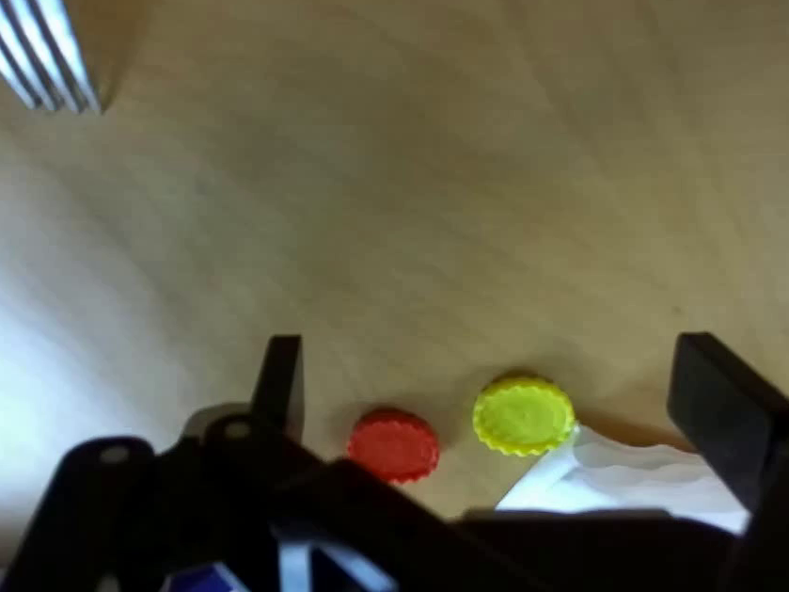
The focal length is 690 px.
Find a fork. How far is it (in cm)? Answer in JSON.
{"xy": [8, 18], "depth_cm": 15.6}
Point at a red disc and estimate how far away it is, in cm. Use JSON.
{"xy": [394, 446], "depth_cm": 23.9}
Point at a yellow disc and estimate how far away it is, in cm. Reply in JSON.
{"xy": [524, 415], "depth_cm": 22.2}
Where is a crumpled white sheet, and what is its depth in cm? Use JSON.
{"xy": [629, 474], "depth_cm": 21.7}
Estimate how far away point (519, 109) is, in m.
0.169
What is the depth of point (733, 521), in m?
0.230
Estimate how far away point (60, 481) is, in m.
0.100
